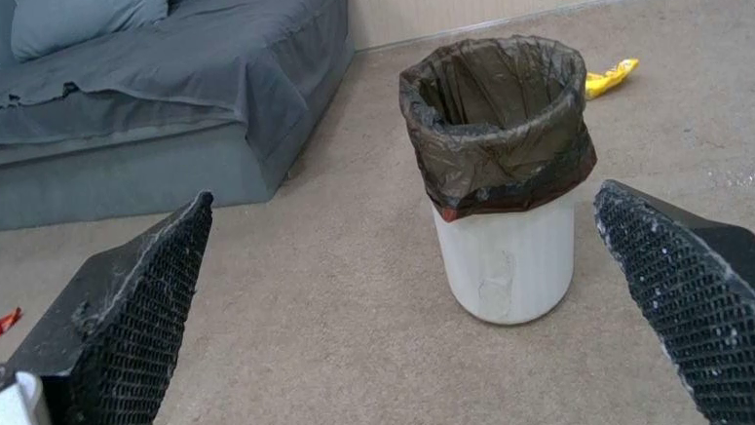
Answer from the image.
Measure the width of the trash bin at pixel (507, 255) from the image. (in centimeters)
Looks like 21.2cm.
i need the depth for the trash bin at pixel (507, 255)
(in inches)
Looks like 25.5in.
